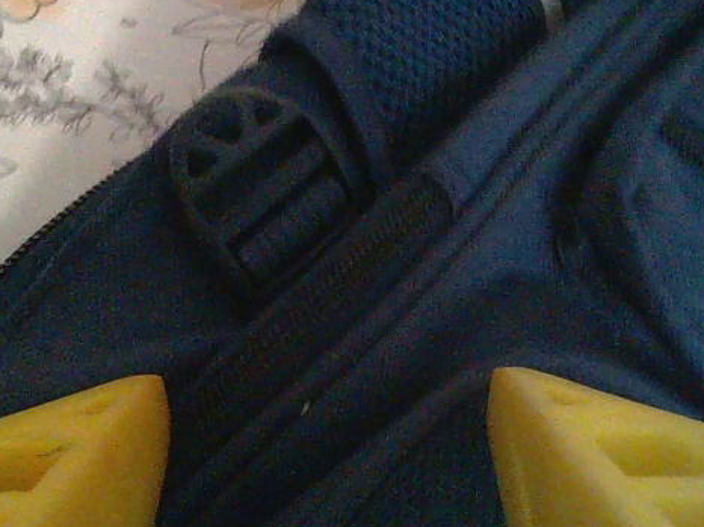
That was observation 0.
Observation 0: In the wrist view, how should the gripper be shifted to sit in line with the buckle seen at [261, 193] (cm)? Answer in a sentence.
Correction is 1.2 centimetres to the left and 2.3 centimetres up.
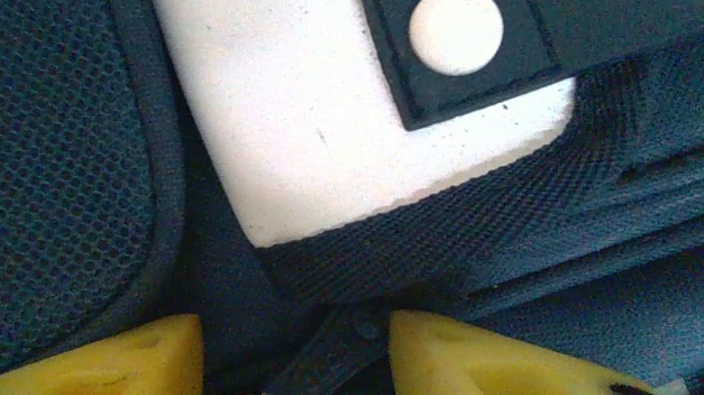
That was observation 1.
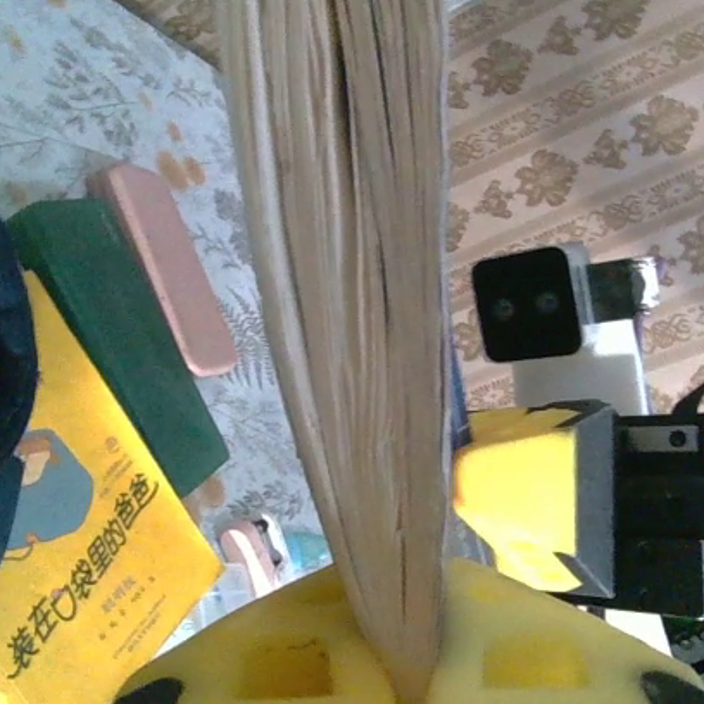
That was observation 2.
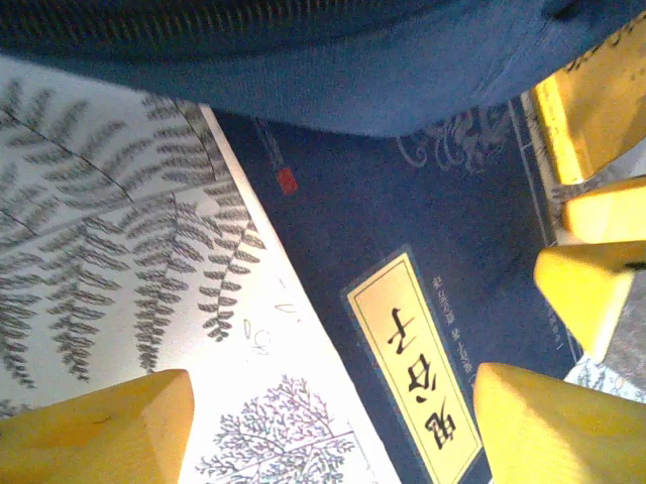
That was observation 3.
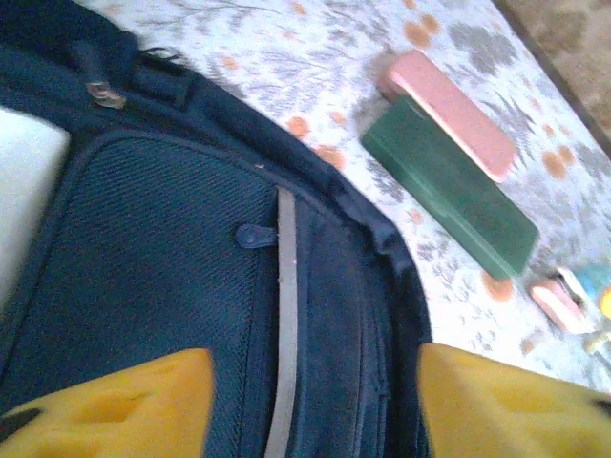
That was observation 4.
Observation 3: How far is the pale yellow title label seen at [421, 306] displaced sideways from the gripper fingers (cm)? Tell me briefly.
3.3 centimetres to the right, roughly.
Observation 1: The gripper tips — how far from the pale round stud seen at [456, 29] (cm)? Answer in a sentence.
The pale round stud seen at [456, 29] is 6.0 centimetres away.
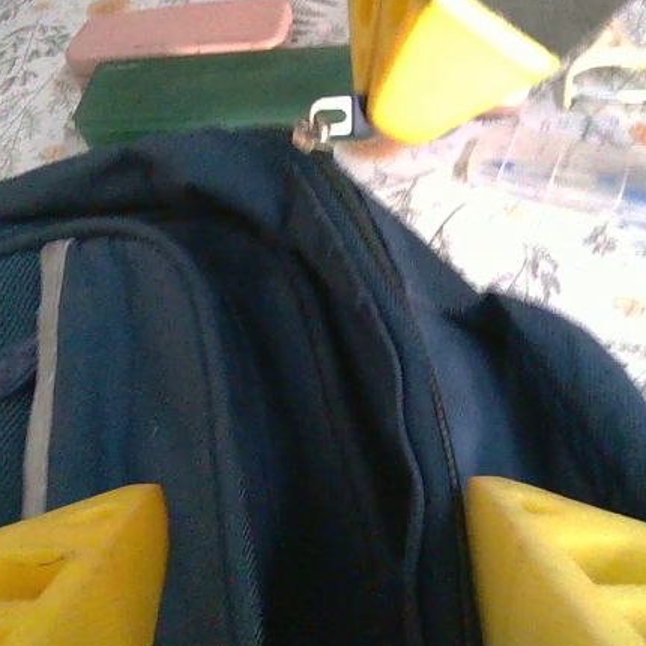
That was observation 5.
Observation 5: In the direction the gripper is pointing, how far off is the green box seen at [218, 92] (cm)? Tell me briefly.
Close to 32.6 centimetres.
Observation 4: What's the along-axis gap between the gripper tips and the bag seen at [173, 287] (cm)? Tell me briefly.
The bag seen at [173, 287]: 7.7 centimetres.
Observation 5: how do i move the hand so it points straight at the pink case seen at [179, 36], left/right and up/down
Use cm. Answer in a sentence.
Adjust 9.2 centimetres to the left and 5.8 centimetres up.
